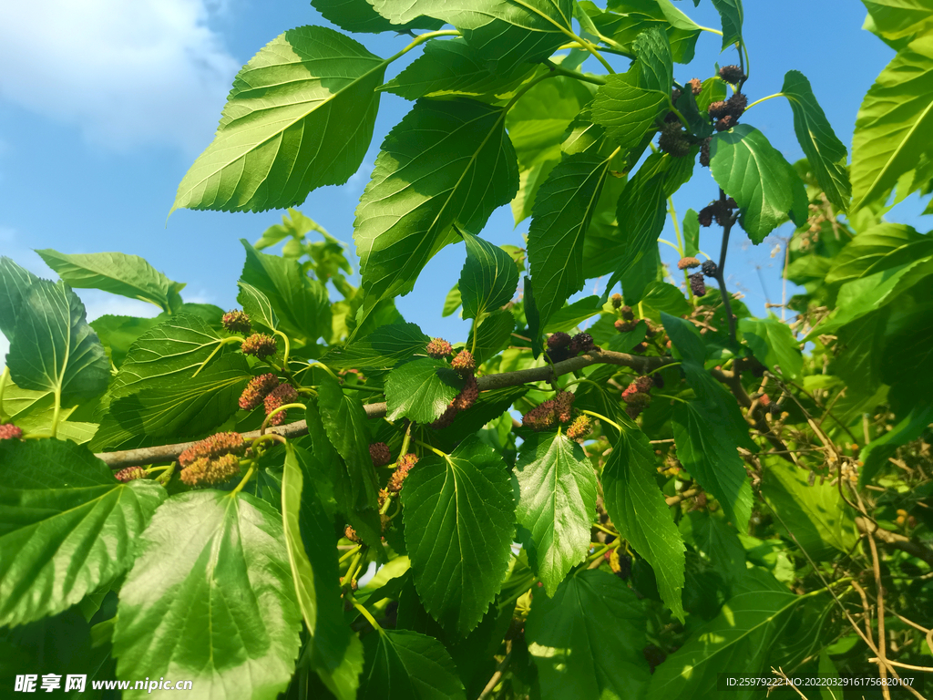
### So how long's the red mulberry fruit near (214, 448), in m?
about 0.022m

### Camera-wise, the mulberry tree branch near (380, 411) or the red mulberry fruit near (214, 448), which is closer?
the red mulberry fruit

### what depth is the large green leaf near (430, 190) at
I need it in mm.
about 253mm

